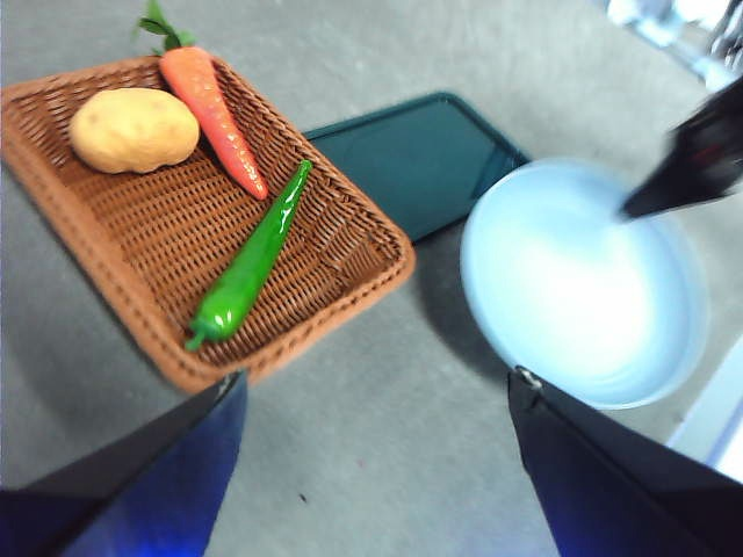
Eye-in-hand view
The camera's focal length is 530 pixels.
Q1. How far are the brown wicker basket seen at <156, 234> and the green pepper seen at <223, 310> from each other, in cm? Format: JSON
A1. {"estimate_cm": 10.6}

Q2. For a two-finger grasp, how wide is the green pepper seen at <223, 310>, in cm? Format: JSON
A2. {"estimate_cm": 2.6}

Q3. Given the green pepper seen at <223, 310> and the blue plate seen at <586, 296>, return the one farther from the camera. Format: JSON
A3. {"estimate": "blue plate"}

